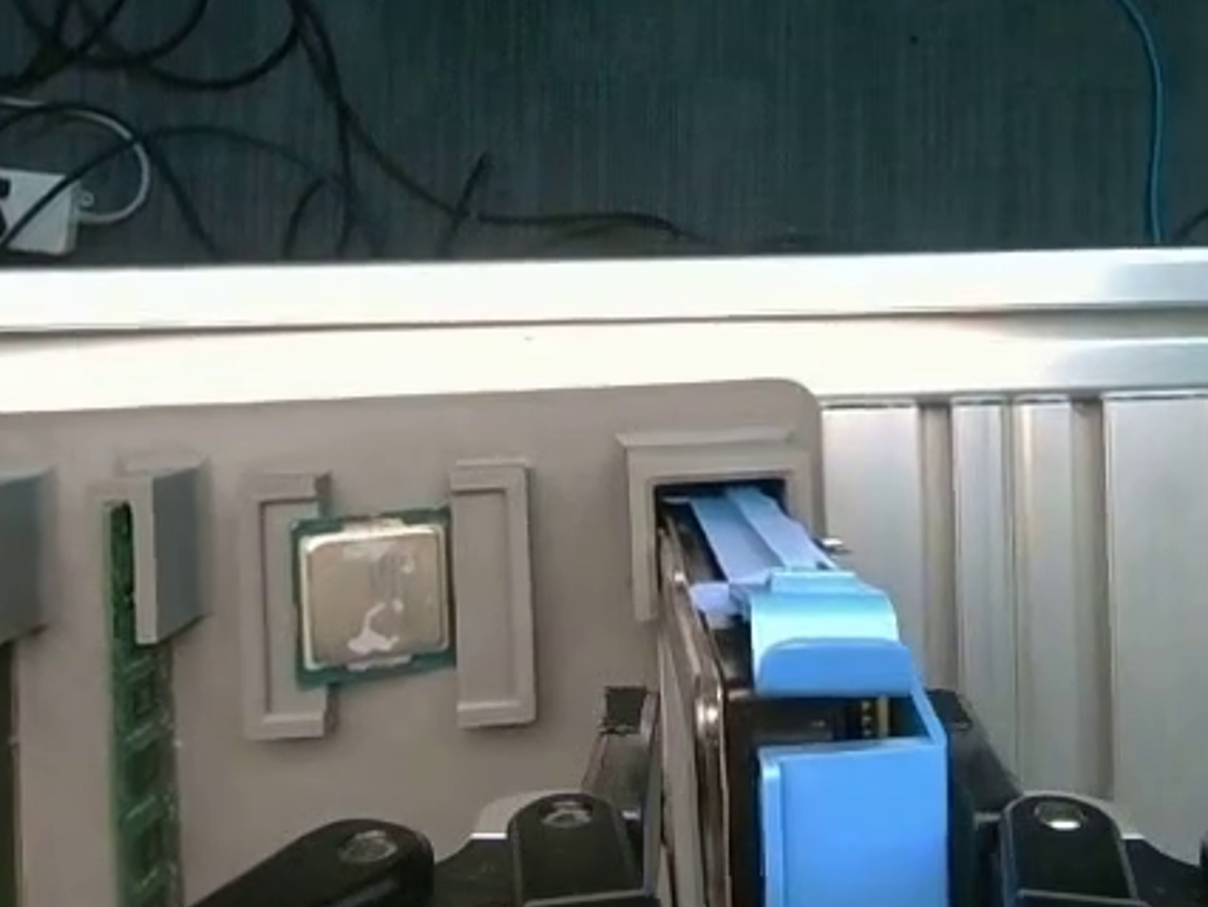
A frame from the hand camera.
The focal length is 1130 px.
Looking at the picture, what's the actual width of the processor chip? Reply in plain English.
Measured across, the processor chip comes to 34 millimeters.

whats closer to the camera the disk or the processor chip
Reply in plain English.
Weighing the disk against the processor chip for camera distance, the nearer is the disk.

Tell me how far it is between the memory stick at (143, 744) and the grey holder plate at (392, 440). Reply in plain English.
The distance of the memory stick from the grey holder plate is about 84 millimeters.

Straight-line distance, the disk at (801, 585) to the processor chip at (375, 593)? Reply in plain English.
The segment joining the disk and the processor chip has a length of 150 millimeters.

